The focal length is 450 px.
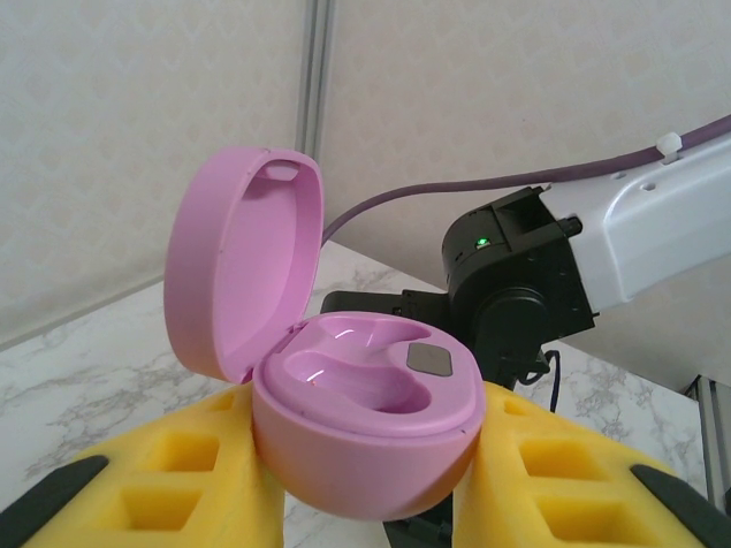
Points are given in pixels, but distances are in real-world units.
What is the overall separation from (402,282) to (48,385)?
1.632 ft

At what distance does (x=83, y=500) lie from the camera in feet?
0.177

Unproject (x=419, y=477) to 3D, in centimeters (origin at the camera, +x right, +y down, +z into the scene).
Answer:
(0.8, 3.0, 6.6)

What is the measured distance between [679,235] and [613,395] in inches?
18.08

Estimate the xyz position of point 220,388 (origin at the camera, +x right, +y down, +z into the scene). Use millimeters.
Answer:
(-160, 126, 494)

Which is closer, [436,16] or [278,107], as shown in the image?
[436,16]

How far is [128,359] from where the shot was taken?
508 millimetres

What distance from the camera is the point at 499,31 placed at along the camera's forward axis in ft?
2.076

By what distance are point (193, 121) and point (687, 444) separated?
0.755 m

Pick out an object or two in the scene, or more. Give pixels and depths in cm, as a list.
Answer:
- pink charging case [370, 428]: 6.3 cm

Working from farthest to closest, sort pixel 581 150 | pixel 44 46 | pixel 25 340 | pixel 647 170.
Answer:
pixel 581 150 > pixel 25 340 > pixel 44 46 > pixel 647 170

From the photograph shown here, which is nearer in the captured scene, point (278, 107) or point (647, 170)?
point (647, 170)

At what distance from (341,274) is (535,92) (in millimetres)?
397

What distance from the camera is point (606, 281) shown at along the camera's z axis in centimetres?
21.4

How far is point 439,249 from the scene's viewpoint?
32.18 inches

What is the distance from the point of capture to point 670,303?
65.0 centimetres

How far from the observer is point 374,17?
2.354ft

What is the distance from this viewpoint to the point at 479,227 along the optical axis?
25.1 centimetres
